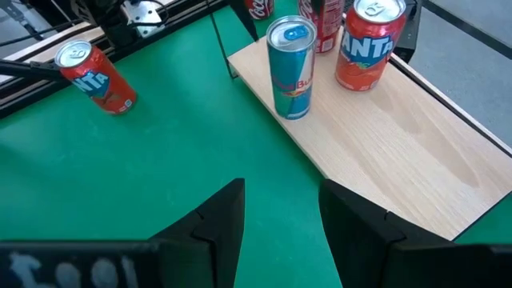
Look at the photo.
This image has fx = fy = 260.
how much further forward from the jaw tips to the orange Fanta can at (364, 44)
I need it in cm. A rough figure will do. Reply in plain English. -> Moving straight along its axis, the tool tip reaches the level of the orange Fanta can at (364, 44) after 23 centimetres.
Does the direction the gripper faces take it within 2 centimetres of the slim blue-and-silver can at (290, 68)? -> No.
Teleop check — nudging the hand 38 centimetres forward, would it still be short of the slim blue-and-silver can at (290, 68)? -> No.
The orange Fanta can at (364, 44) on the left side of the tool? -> No.
